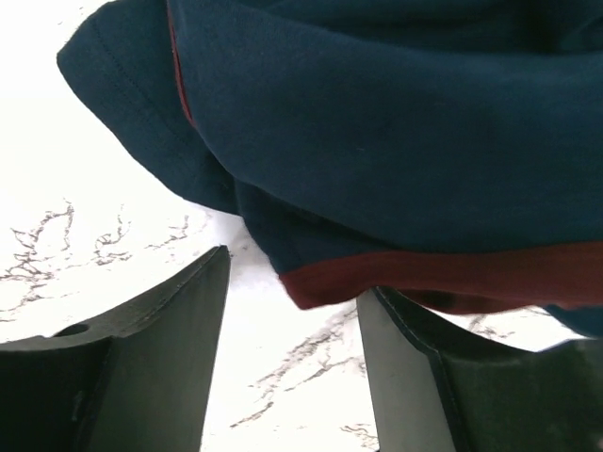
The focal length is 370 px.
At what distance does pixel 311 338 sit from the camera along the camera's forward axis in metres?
0.23

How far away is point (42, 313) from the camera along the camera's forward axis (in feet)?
0.62

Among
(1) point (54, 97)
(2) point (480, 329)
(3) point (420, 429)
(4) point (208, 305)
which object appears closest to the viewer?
(3) point (420, 429)

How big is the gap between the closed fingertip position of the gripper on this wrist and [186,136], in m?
0.08

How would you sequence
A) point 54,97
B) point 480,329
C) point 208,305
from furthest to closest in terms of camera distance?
point 480,329 → point 54,97 → point 208,305

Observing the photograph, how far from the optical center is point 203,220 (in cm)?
19.7

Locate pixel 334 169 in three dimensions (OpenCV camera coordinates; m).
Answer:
(0.011, -0.022, 0.134)

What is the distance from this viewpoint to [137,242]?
192 millimetres

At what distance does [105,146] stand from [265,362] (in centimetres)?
14.9

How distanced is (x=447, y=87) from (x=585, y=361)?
0.370ft

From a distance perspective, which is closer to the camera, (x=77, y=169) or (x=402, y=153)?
(x=402, y=153)

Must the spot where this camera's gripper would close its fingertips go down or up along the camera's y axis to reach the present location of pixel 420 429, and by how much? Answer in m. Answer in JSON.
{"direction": "down", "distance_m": 0.019}

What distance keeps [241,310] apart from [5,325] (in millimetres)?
120

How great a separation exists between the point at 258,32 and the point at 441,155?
76 millimetres

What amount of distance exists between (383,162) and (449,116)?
27 mm

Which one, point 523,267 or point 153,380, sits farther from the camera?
point 523,267

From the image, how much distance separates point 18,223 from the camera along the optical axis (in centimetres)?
17.8

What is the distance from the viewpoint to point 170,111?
16.0cm

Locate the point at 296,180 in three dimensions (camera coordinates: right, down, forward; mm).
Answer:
(-3, -19, 137)

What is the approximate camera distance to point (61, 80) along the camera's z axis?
0.554 ft

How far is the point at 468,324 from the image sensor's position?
248mm

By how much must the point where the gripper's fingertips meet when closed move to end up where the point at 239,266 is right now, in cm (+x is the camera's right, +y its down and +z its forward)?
(-3.0, 0.1, 5.7)

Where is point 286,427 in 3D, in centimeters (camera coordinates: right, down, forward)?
(-1.1, 12.8, 23.8)

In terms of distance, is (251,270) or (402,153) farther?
(251,270)

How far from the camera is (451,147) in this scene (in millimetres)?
128

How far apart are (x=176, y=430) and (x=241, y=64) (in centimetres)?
11.4

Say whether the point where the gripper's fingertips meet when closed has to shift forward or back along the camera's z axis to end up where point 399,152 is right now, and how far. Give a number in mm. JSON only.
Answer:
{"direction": "back", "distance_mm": 19}
